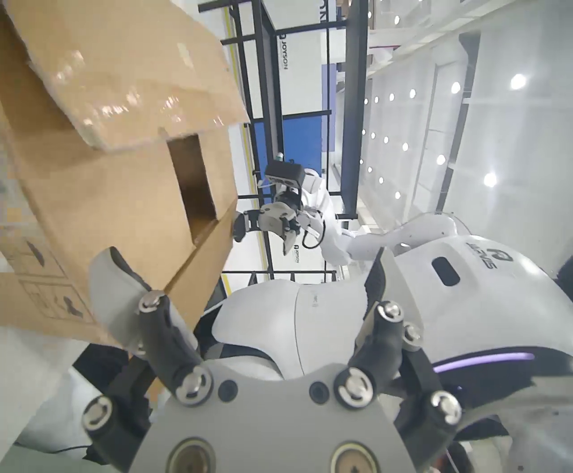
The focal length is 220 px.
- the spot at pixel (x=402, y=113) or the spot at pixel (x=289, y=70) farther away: the spot at pixel (x=402, y=113)
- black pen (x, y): black pen not visible
